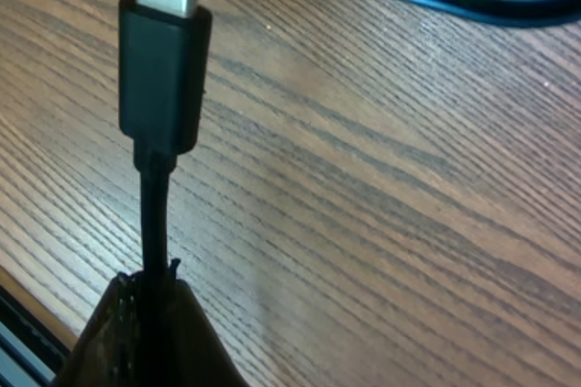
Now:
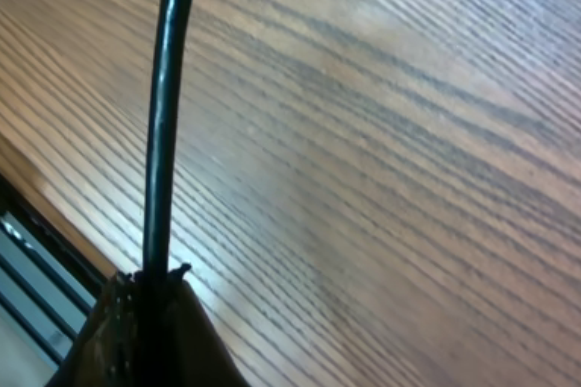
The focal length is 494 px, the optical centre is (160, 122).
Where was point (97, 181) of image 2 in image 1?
[25, 222]
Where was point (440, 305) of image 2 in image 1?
[361, 340]
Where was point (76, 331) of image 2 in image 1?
[8, 379]
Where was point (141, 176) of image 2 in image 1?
[68, 217]
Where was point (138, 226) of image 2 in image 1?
[68, 267]
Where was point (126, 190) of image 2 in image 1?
[54, 231]
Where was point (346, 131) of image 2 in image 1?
[264, 170]
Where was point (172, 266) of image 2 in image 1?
hidden
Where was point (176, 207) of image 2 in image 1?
[104, 248]
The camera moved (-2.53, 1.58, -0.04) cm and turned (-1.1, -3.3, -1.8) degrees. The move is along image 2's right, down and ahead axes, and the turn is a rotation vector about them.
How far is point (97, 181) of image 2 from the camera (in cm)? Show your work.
Match in image 1: (25, 222)
Lens distortion: small
Without the rotation = (25, 222) rotated by (1.1, 3.3, 1.8) degrees = (53, 207)
Disparity in x = 53 - 97 = -44 px
Pixels from centre = 53 - 160 = -107 px
Depth = (focal length * move right - pixels from centre * move ahead) / disparity = (494 * (-2.53) - (-107) * (-0.04)) / (-44) = (-1249.82 - 4.28) / (-44) = -1254.1 / (-44) = 28.5 cm
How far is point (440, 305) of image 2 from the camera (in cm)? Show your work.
Match in image 1: (361, 340)
Lens distortion: small
Without the rotation = (361, 340) rotated by (1.1, 3.3, 1.8) degrees = (386, 341)
Disparity in x = 386 - 440 = -54 px
Pixels from centre = 386 - 160 = 226 px
Depth = (focal length * move right - pixels from centre * move ahead) / disparity = (494 * (-2.53) - 226 * (-0.04)) / (-54) = (-1249.82 - (-9.04)) / (-54) = -1240.78 / (-54) = 23.0 cm
